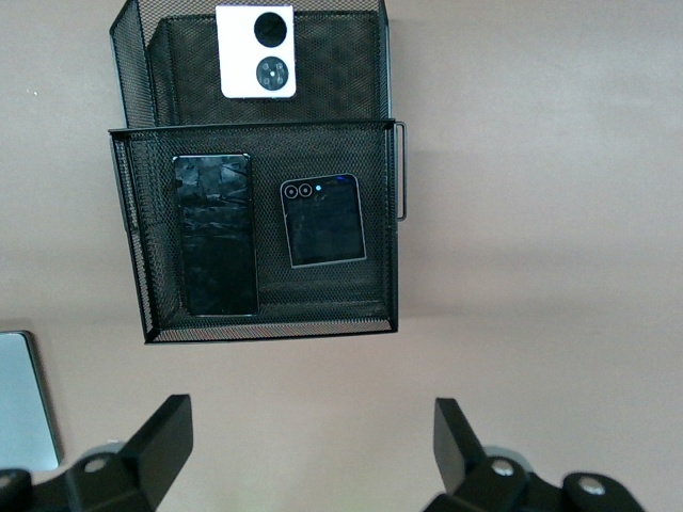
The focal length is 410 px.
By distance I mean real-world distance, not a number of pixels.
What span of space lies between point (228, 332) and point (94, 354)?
0.281 meters

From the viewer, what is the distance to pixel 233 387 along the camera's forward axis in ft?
1.889

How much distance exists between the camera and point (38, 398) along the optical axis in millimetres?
562

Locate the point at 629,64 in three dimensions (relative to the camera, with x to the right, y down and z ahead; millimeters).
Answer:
(344, -233, 494)

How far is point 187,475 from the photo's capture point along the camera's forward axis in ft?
1.991

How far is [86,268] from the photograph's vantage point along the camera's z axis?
1.740ft

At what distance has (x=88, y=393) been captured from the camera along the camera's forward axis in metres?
0.571

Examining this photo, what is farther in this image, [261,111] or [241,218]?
[261,111]

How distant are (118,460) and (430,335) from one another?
49.1 cm

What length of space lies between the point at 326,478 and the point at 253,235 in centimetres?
42.3

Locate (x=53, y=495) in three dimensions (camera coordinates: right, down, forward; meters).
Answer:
(-0.072, 0.059, 0.101)

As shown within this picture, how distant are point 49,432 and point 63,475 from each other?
613 mm

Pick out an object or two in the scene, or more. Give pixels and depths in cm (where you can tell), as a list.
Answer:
- black mesh two-tier basket (256,126)
- lavender phone (256,50): 39.9 cm
- small black folded phone (321,220): 38.6 cm
- long black slab phone (218,235): 38.7 cm
- closed grey laptop (22,400): 56.3 cm

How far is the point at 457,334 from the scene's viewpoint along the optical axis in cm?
56.7

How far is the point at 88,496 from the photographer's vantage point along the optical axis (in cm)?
9.5

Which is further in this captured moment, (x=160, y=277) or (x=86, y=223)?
(x=86, y=223)

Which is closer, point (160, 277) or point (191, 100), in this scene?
point (160, 277)

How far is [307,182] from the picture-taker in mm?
378
